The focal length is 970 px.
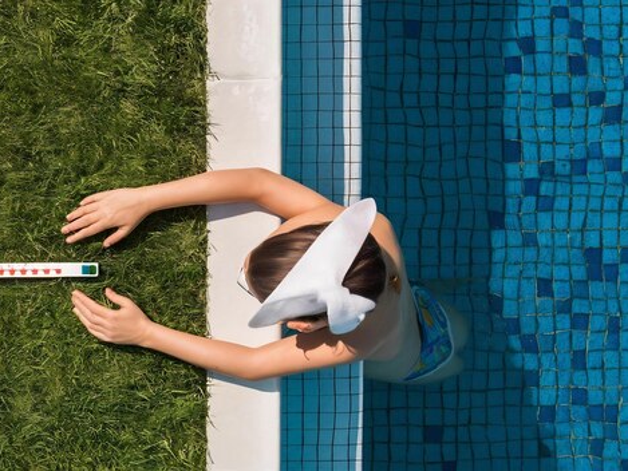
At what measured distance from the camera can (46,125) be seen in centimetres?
415

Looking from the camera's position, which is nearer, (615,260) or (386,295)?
(386,295)

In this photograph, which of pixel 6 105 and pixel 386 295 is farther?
pixel 6 105

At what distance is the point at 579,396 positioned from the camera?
475cm

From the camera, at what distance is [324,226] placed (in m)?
3.23

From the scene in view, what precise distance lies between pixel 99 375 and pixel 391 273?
1419 mm

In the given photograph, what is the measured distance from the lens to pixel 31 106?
416 centimetres

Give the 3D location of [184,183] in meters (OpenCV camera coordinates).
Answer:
(-0.52, -0.20, 3.85)

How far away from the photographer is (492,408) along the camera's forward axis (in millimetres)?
4711

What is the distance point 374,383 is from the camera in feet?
15.1

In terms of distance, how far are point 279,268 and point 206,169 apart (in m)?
1.09

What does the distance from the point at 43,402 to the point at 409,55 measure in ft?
7.68

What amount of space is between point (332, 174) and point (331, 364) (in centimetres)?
85

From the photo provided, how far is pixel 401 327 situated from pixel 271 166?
86 centimetres

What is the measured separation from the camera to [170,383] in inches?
161

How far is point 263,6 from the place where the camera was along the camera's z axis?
13.0 feet

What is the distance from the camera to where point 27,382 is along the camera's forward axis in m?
4.12

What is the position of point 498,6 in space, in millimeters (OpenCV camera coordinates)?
(904, -1124, 4799)

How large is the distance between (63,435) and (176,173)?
3.99 feet

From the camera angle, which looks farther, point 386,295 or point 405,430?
point 405,430

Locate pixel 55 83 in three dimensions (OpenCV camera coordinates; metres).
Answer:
(-1.11, -0.66, 4.16)
